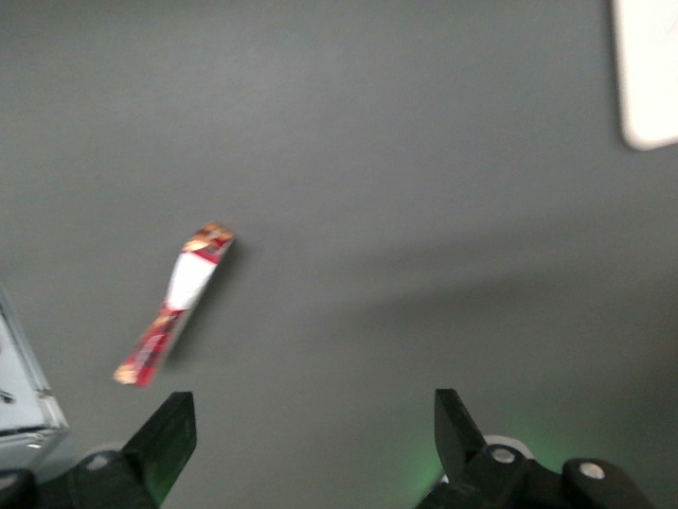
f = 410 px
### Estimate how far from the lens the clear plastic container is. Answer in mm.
The depth is 675 millimetres.

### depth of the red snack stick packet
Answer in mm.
Approximately 510 millimetres.

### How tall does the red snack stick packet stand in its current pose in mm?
It's 86 millimetres tall.

